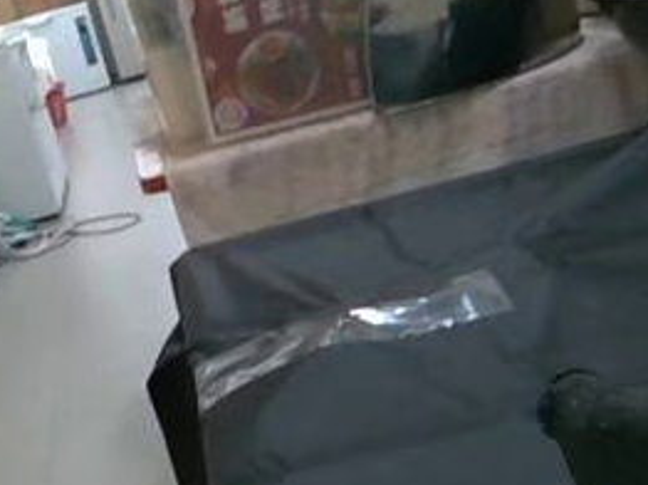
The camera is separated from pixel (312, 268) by 675 mm.
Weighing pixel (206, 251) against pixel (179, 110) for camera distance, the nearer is pixel (206, 251).
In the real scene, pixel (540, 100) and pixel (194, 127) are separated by 378 mm, point to point.
